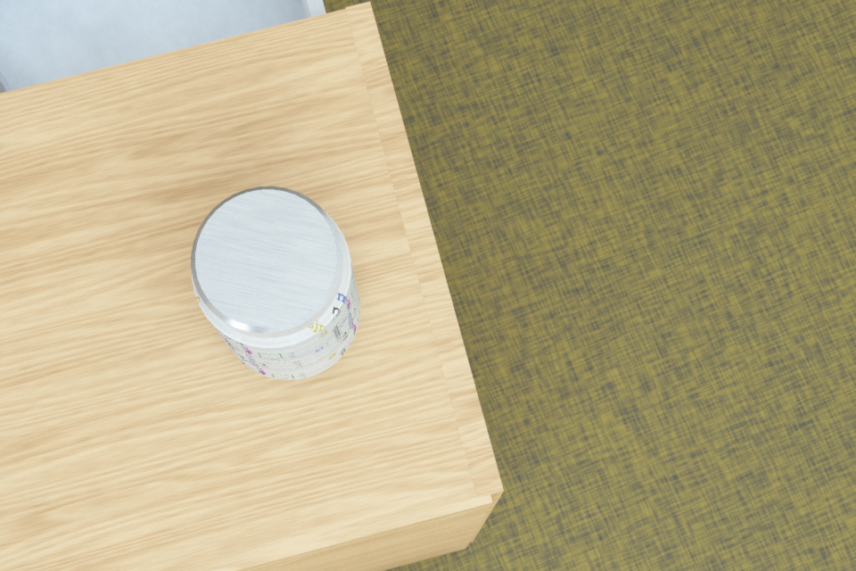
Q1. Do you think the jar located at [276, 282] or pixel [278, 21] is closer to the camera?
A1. The jar located at [276, 282] is in front.

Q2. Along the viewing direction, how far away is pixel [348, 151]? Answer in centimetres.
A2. It's 67.8 cm away.

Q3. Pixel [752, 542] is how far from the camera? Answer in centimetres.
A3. It's about 109.6 cm away.

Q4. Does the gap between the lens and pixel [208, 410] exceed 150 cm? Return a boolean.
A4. false

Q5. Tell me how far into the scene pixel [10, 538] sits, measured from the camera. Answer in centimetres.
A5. Looks like 63.7 cm.

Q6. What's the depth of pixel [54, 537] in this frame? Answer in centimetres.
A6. I'd say 63.7 cm.

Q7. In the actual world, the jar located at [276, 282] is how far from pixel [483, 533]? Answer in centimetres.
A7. Straight line: 58.4 cm.

